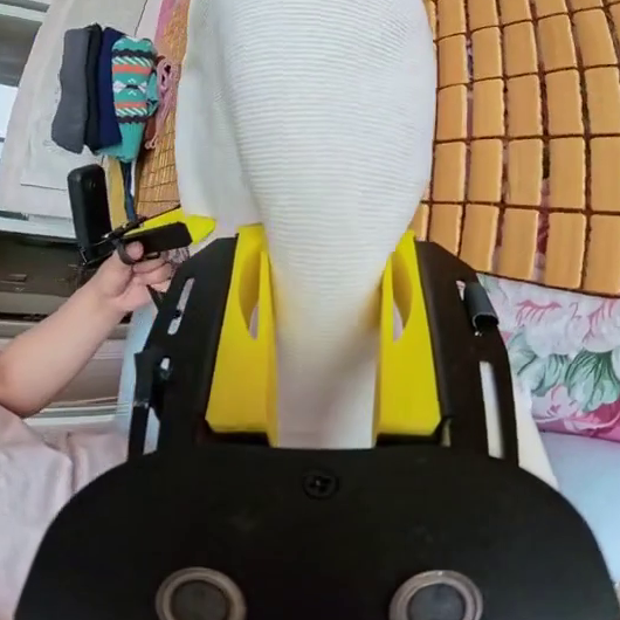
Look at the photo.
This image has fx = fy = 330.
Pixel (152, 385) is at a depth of 7 centimeters.
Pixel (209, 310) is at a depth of 8 centimeters.
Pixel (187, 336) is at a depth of 8 centimeters.
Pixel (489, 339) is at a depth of 8 centimeters.
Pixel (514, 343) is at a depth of 22 centimeters.
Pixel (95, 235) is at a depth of 32 centimeters.
